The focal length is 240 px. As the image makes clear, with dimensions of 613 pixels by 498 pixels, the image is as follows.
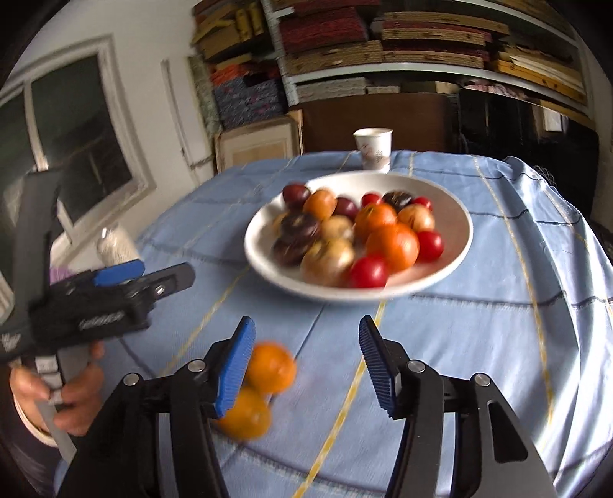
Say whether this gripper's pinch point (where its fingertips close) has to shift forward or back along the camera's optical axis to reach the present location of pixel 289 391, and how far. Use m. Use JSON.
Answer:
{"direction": "forward", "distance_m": 0.023}

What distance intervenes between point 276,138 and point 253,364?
1.37 m

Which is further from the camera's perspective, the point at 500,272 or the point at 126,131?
the point at 126,131

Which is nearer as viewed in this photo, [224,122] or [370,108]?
[370,108]

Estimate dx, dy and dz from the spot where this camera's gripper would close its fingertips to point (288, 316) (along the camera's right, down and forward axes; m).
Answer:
(-0.019, 0.013, 0.078)

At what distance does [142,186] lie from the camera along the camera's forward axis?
114.0 cm

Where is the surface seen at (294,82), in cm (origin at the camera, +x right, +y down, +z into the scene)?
(-8.4, -103.5, 107.6)

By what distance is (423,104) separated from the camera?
34.83 inches

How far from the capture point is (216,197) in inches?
19.64

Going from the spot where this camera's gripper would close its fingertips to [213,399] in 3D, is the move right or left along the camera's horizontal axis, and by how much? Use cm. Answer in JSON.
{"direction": "left", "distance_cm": 3.2}

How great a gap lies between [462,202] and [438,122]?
3.109 feet

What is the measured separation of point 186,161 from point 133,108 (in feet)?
1.79

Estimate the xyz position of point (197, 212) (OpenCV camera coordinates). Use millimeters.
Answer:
(-238, -104, 457)

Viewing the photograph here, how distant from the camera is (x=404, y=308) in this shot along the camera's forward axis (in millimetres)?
188

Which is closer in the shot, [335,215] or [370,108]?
[335,215]

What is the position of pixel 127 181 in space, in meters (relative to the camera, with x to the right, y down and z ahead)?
(-1.085, -0.478, 1.040)

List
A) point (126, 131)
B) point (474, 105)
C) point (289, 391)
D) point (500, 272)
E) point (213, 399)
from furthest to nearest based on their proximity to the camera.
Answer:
1. point (126, 131)
2. point (474, 105)
3. point (500, 272)
4. point (289, 391)
5. point (213, 399)

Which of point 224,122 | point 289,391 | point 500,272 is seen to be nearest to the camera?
point 289,391

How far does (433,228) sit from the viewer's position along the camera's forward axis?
22.2 centimetres

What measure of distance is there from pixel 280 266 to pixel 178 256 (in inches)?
8.06

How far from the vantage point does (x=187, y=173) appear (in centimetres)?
134.9

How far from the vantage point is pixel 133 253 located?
314 mm

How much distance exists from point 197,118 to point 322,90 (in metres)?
0.86

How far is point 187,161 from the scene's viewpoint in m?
1.32

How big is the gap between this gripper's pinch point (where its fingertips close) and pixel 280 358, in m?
0.04

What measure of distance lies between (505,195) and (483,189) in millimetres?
44

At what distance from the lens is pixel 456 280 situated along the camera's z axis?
0.20 metres
